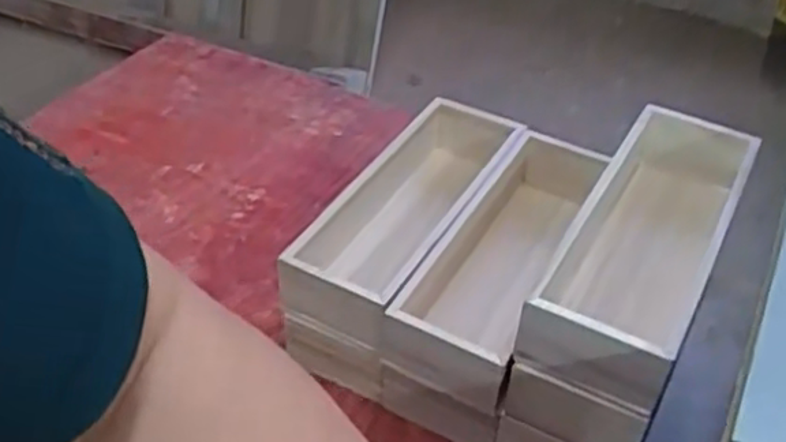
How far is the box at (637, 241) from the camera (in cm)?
65.8
